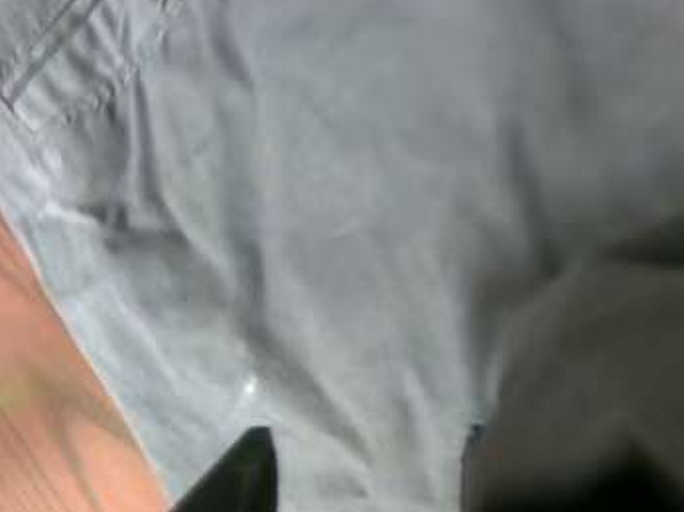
> Which horizontal and vertical shift centers the end effector on the welt pocket at column 103, row 36?
[1] left: 6.9 cm, then down: 5.2 cm [2] right: 6.9 cm, then down: 5.2 cm [3] left: 6.9 cm, then up: 5.2 cm [4] right: 6.9 cm, then up: 5.2 cm
[3] left: 6.9 cm, then up: 5.2 cm
> After going 20 cm forward, am I still short of the welt pocket at column 103, row 36?
[1] Yes [2] No
[2] No
